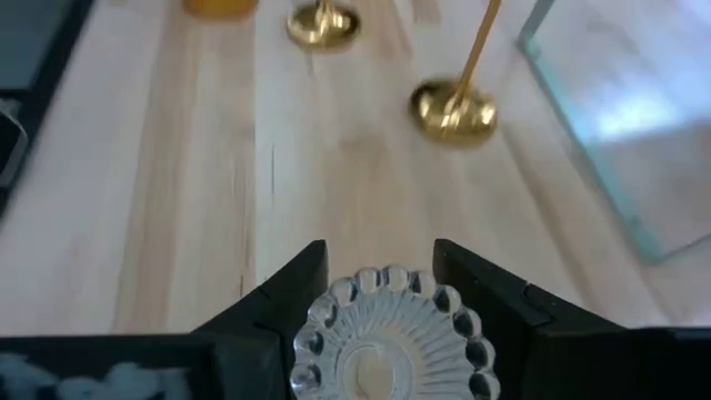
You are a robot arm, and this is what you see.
front-most of the surface at (513, 83), the surface at (186, 288)	surface at (186, 288)
3D dist the surface at (606, 121) to the surface at (186, 288) (centimetres)	31.9
the surface at (606, 121) range from camera (centimetres)	28.0
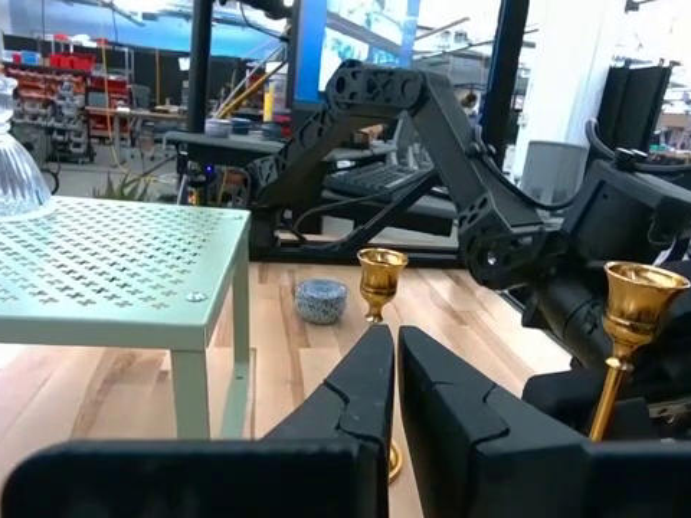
front-most of the surface at (58, 236), the surface at (84, 321)	surface at (84, 321)
3D dist the surface at (58, 236) to the surface at (84, 321) (centimetres)	11.7
the surface at (140, 216) range from camera (centimetres)	34.0
